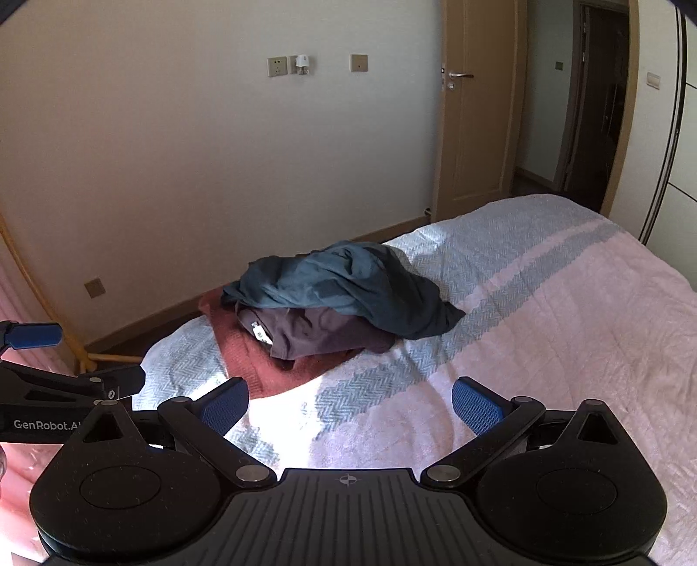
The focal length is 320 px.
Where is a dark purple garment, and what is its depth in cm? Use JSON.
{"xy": [322, 330], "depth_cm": 53.7}
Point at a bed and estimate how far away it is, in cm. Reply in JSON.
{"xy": [566, 314], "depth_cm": 61.6}
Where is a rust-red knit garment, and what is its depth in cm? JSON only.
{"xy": [261, 361], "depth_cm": 50.3}
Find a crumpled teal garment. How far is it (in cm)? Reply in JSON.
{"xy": [343, 287], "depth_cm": 55.7}
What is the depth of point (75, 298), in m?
1.12
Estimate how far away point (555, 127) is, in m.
2.30
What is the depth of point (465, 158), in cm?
174.7
